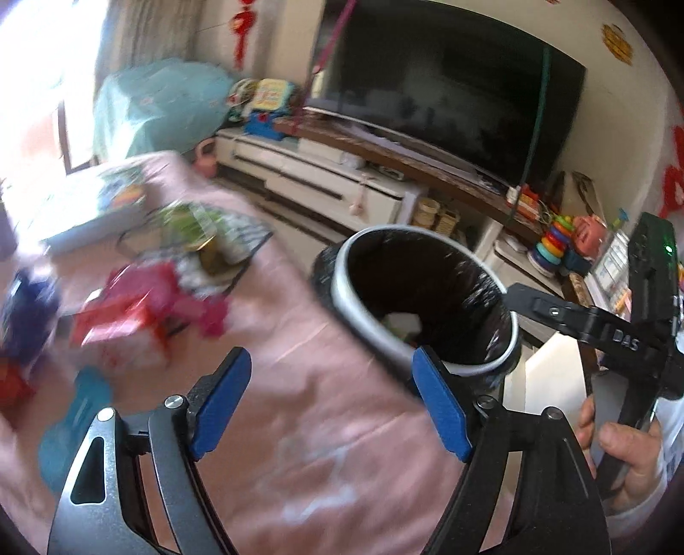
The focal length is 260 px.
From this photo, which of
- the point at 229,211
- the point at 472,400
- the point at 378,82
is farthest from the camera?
the point at 378,82

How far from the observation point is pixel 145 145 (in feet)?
3.262

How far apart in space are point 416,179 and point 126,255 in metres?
0.942

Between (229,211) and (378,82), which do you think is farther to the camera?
(378,82)

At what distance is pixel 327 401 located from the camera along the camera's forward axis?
165mm

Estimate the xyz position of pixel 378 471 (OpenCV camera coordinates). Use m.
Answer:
(0.030, 0.120, 0.131)

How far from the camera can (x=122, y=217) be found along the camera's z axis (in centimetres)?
23.7

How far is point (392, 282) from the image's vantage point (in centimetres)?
34.5

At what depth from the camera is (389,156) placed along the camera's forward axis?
911mm

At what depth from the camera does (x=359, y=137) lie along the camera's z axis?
1.017m

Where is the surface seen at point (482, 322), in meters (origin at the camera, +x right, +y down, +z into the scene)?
(0.184, 0.051, 0.276)

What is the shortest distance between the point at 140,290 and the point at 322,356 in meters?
0.141

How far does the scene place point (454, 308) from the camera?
0.323 m

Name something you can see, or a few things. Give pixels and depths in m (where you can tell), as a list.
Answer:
- pink cloth (299, 384): 0.170 m
- round trash bin (376, 325): 0.191 m
- red packet (120, 325): 0.125 m
- green bag (193, 222): 0.241 m
- dark blue wrapper (26, 312)

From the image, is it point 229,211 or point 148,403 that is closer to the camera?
point 148,403

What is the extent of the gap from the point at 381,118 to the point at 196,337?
3.928ft

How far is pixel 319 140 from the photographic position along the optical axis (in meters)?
1.028

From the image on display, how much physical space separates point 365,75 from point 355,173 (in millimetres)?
516
